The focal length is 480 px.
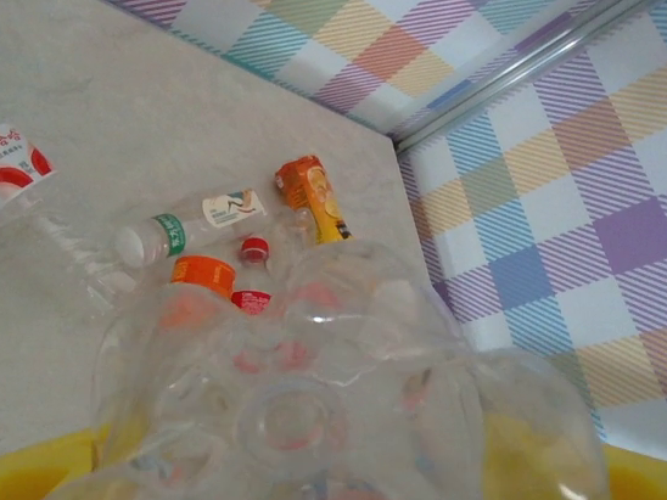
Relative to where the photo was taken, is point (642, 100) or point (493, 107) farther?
point (493, 107)

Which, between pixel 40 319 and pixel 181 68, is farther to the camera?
pixel 181 68

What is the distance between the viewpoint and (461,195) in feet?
2.96

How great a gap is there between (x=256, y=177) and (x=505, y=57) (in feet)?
1.65

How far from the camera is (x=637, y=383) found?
0.68 meters

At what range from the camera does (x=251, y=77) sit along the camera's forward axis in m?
0.68

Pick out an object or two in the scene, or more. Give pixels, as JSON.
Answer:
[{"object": "clear bottle", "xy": [329, 416]}]

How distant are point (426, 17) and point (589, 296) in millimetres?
480

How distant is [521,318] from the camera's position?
796 millimetres

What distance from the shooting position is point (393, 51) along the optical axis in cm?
75.4

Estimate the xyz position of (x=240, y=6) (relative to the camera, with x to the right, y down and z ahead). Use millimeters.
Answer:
(-120, -314, 613)

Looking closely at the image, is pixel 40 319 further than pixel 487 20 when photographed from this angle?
No

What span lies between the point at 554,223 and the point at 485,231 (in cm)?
11.7

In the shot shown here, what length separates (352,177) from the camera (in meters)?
0.78

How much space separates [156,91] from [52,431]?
1.229 ft

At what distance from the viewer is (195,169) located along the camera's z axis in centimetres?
53.8

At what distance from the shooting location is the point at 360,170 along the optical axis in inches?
31.67

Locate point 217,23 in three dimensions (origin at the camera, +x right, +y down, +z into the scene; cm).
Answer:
(-15.4, -30.0, 62.8)
